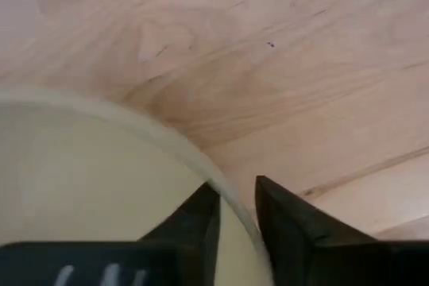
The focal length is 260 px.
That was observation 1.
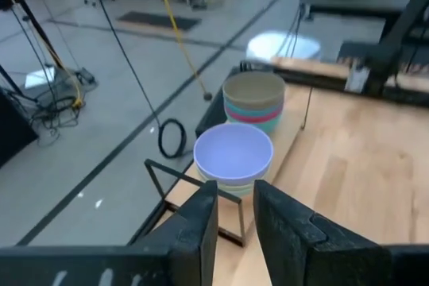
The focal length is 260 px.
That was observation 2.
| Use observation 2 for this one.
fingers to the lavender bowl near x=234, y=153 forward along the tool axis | 14 in. |
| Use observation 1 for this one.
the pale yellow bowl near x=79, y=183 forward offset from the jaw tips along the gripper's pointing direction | 1 in. |
